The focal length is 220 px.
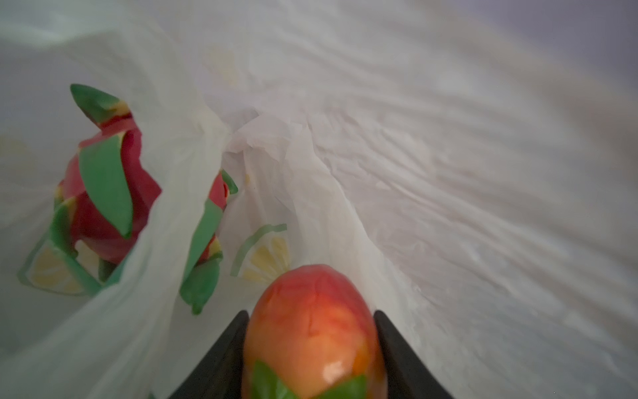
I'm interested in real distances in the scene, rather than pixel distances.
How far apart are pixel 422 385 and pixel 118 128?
16.2 centimetres

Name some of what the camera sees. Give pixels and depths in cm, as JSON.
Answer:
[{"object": "dragon fruit", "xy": [103, 193], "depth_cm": 10.5}, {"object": "red-orange fruit", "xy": [311, 328], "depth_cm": 6.8}]

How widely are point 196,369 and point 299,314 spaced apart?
0.106ft

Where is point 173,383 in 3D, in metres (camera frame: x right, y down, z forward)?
(-0.097, 0.122, 0.156)

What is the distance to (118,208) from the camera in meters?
0.105

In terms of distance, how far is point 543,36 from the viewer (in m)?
0.328

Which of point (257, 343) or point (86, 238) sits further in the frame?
point (86, 238)

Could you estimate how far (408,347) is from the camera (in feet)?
0.239

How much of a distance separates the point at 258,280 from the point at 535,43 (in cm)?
48.5

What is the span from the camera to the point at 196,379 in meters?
0.062

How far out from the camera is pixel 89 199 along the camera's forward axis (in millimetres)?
106

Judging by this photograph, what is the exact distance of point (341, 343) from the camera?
67mm

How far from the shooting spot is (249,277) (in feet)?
0.632

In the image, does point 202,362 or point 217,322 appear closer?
point 202,362

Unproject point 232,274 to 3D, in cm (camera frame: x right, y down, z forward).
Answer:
(-6.9, 6.2, 19.2)

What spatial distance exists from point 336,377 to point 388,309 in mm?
169

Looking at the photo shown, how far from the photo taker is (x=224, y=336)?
7.8cm

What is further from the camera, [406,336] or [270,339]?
[406,336]
